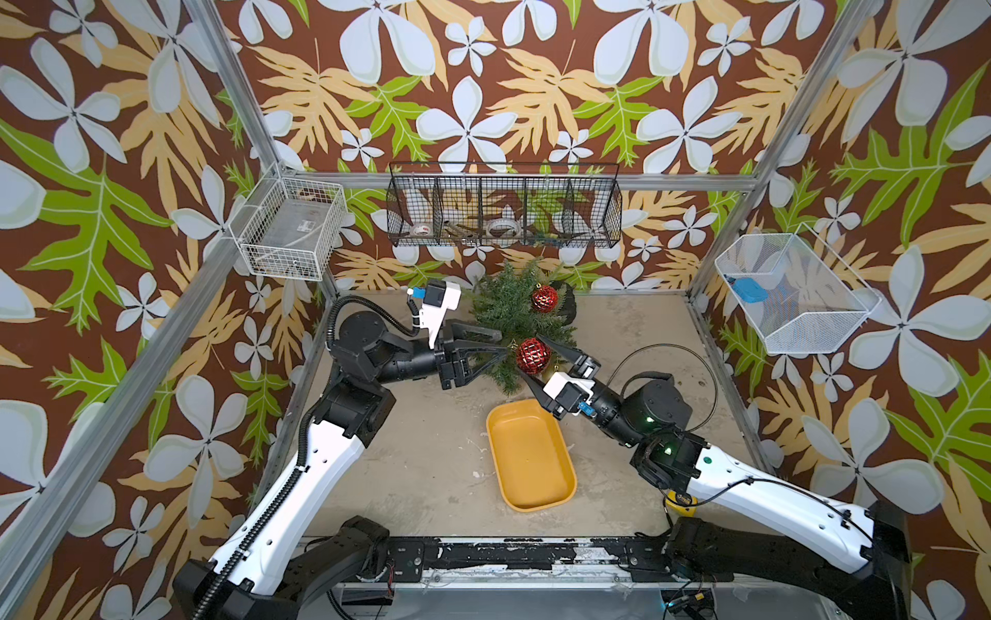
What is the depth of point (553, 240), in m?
0.970
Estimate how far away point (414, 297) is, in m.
0.510
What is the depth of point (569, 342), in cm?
82.3
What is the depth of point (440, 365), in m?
0.510
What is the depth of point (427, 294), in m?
0.504
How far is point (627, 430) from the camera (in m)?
0.529
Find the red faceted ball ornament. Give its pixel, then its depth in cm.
(544, 299), 72.5 cm
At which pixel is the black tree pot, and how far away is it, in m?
(569, 306), 1.115 m
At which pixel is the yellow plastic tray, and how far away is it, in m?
(520, 433), 0.916 m
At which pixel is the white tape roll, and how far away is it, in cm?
(500, 226), 100.7 cm
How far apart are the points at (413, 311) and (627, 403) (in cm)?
31.6
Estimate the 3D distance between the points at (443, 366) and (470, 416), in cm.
47.5
